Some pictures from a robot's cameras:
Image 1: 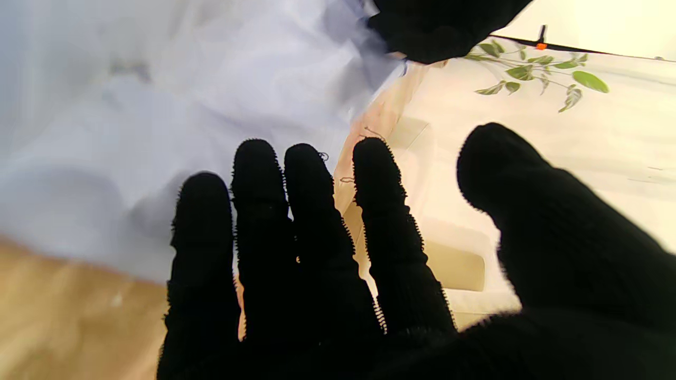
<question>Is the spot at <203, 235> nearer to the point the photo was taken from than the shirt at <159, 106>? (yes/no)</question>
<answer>Yes.</answer>
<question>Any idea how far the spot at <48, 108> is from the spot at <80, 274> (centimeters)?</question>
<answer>8.1</answer>
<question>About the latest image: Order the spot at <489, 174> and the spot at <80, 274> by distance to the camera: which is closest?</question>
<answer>spot at <489, 174></answer>
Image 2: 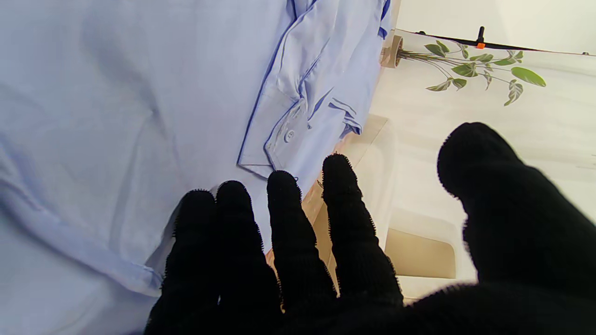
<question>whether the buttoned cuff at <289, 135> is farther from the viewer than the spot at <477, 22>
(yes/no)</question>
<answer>No.</answer>
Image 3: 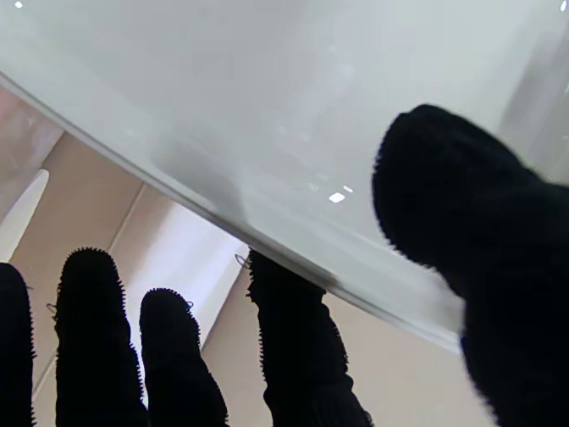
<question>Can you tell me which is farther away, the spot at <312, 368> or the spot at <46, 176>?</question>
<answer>spot at <46, 176></answer>
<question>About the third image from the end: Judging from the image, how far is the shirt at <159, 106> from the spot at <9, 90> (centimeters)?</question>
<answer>5.8</answer>
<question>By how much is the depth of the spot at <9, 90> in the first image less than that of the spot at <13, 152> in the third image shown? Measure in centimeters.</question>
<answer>17.3</answer>
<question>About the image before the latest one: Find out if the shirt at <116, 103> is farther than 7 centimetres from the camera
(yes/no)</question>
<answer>Yes.</answer>
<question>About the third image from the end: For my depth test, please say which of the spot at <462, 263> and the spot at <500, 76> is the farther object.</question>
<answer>spot at <500, 76></answer>
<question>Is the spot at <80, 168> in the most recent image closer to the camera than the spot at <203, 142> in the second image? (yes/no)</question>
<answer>No.</answer>
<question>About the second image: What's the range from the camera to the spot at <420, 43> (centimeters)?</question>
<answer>97.8</answer>
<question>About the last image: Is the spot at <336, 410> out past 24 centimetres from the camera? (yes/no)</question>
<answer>No.</answer>
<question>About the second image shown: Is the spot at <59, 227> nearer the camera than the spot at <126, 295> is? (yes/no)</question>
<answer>Yes.</answer>
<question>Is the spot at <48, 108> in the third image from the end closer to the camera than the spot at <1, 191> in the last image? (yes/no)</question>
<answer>Yes.</answer>
